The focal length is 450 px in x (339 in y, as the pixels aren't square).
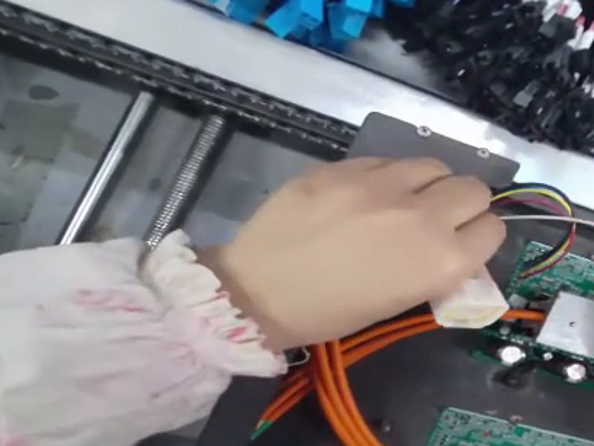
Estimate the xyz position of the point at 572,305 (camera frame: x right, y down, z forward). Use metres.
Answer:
(0.136, 0.051, 0.198)

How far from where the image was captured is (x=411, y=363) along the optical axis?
22.8 cm

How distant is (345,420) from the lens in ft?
0.67

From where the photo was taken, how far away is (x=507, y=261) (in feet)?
0.77

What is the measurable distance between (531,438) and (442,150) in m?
0.22

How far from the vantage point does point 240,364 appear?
0.15 m

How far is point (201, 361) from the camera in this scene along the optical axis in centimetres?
15.5

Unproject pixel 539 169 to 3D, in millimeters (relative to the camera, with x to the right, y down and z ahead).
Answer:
(137, -44, 248)

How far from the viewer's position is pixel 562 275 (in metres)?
0.23

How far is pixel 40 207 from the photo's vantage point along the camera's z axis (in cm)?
38.4

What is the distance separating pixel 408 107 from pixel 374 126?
0.06 metres

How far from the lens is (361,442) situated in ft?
0.67

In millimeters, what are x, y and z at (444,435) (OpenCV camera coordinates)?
(77, 156, 220)

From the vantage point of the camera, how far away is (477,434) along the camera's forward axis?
21.8 centimetres
